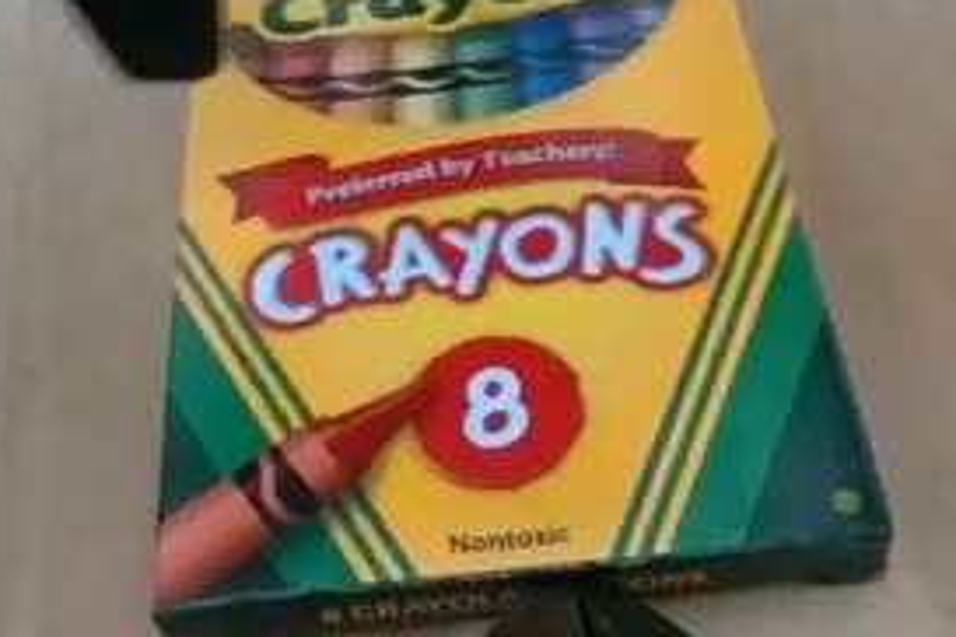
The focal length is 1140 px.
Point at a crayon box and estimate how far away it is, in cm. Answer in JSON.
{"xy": [506, 362], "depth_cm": 12.3}
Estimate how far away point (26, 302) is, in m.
0.15
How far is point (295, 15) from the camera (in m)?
0.15
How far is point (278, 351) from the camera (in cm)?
12.7
